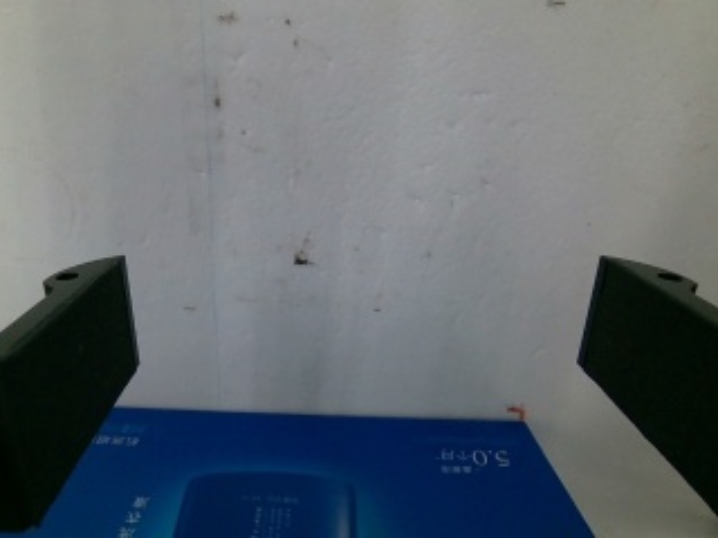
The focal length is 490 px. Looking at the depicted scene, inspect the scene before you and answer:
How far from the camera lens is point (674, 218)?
0.227 meters

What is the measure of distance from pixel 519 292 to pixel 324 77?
0.130 m

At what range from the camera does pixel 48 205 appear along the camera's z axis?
199 mm

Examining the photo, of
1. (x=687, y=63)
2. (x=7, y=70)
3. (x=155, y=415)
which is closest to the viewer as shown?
(x=7, y=70)

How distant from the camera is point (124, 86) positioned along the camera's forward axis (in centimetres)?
18.8

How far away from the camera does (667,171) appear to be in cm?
22.0

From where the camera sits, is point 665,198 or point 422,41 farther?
point 665,198

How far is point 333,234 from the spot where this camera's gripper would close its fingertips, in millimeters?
104

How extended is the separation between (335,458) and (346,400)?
0.034 meters

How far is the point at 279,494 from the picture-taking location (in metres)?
0.191

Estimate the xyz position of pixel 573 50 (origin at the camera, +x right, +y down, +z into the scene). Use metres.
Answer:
(0.084, -0.087, 0.200)

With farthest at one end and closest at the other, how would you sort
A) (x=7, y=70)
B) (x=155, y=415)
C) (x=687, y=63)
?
1. (x=155, y=415)
2. (x=687, y=63)
3. (x=7, y=70)

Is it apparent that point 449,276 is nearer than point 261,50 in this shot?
No

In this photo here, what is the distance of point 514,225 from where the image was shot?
0.222 meters

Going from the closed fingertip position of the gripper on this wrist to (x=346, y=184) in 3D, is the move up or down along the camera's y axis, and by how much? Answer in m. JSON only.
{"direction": "up", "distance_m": 0.043}

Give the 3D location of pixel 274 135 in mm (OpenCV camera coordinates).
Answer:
(-35, -55, 199)

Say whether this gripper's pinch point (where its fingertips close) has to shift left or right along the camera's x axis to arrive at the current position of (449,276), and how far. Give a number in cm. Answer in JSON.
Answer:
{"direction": "right", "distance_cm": 4.2}

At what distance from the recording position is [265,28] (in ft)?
0.611

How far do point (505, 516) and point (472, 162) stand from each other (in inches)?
5.62

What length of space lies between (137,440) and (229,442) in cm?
4.2

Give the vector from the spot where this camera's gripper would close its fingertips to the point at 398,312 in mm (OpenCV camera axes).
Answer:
(19, 13, 116)

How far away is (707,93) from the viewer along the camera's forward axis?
21.1 cm

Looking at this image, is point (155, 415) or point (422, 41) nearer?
point (422, 41)

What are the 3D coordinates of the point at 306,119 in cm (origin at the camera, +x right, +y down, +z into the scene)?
(-2.2, -6.1, 19.9)

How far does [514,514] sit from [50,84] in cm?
25.2

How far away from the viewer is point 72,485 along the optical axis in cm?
18.4

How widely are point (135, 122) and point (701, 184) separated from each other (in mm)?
242
